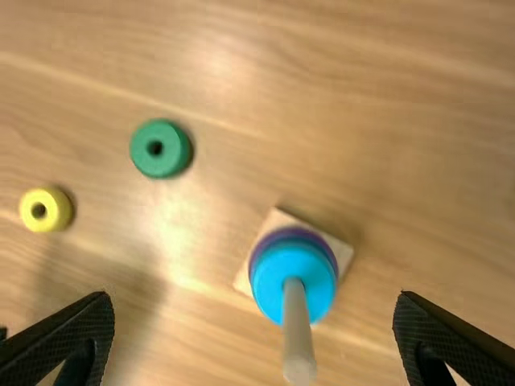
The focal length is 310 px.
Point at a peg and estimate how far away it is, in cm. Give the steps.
Position in the image: (295, 322)
Edge pixels: (283, 332), (311, 332)
Apparent size = 311 − 283 = 28 px
True size ≈ 1.4 cm
Depth = focal length × true size / apparent size = 310 × 1.4 / 28 = 15.5 cm
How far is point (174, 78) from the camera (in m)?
0.31
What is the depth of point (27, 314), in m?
0.34
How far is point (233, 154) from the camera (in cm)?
30.8
